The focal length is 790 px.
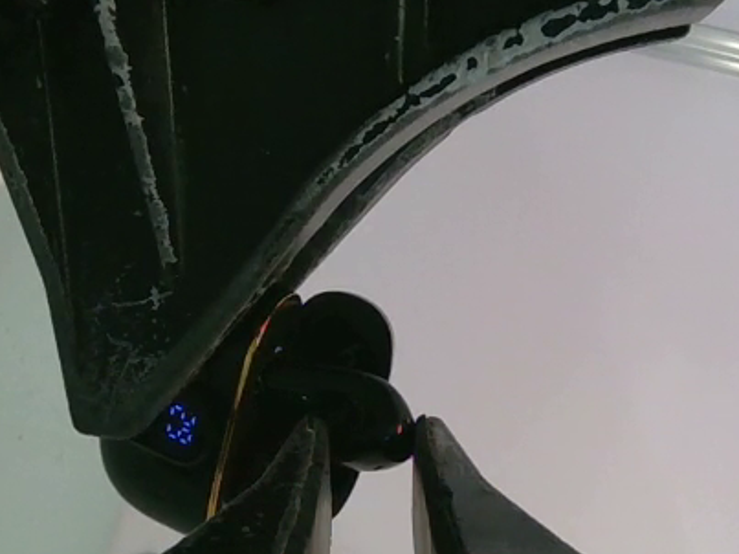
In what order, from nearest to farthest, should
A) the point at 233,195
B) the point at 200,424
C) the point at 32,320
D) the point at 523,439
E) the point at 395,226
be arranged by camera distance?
1. the point at 233,195
2. the point at 200,424
3. the point at 32,320
4. the point at 523,439
5. the point at 395,226

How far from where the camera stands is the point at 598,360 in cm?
76.2

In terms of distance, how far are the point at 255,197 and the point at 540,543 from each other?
62mm

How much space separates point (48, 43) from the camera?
11.9 cm

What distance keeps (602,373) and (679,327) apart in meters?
0.091

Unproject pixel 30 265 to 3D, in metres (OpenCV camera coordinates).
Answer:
(-0.200, -0.007, 0.467)

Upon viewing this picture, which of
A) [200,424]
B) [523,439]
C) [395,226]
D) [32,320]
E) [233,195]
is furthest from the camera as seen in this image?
[395,226]

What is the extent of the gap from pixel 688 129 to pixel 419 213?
0.298 meters

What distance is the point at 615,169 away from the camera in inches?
32.51

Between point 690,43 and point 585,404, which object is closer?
point 585,404

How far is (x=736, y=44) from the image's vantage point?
82.8 cm

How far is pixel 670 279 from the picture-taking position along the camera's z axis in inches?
30.90

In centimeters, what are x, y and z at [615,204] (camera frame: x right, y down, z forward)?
(25.1, -7.3, 81.4)

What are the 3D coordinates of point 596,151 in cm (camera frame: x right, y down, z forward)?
(23.7, -13.0, 83.4)

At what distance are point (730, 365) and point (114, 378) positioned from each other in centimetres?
73.8

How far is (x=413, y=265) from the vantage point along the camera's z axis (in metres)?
0.802

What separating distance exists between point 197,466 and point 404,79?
81mm

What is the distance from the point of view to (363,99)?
10.5cm

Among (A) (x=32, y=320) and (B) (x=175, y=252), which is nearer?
(B) (x=175, y=252)

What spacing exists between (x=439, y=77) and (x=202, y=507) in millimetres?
90

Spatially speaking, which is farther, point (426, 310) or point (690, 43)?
point (690, 43)

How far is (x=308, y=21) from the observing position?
10.5cm

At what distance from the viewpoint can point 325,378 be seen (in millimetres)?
143
